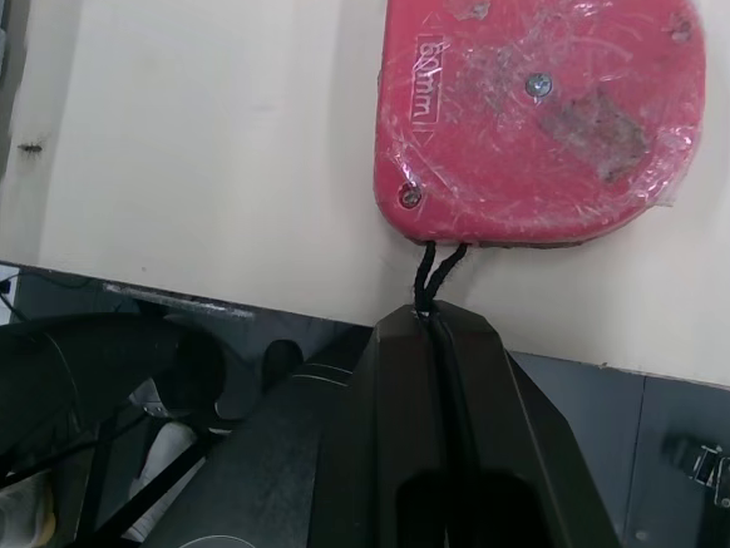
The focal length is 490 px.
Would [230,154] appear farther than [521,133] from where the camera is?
Yes

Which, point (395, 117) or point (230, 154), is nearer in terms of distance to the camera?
point (395, 117)

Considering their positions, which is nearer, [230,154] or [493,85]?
[493,85]

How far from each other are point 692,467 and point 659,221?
797mm

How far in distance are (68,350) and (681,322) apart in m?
0.404

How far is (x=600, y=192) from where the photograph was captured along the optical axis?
0.089 metres

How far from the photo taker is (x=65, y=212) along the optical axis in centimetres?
13.3

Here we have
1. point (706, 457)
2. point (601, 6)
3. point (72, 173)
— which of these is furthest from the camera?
point (706, 457)

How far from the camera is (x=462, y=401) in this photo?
65 mm

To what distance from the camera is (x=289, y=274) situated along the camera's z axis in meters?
0.114

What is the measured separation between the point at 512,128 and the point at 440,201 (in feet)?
0.062

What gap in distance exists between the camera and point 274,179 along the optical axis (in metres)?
0.118

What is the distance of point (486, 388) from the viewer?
0.066 meters

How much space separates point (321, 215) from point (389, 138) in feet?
0.086

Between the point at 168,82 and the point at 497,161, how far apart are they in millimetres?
90

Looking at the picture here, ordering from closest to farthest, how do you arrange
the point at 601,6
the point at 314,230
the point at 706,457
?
the point at 601,6 < the point at 314,230 < the point at 706,457

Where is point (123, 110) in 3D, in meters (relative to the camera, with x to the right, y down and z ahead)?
(-0.065, -0.044, 0.131)

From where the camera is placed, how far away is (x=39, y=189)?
0.444ft

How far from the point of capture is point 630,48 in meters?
0.088

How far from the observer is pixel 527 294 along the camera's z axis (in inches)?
3.93

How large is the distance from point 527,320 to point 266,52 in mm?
90

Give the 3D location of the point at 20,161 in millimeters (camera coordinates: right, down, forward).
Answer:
(-96, -31, 137)

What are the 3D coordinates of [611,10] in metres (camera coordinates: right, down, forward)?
(0.046, -0.049, 0.089)
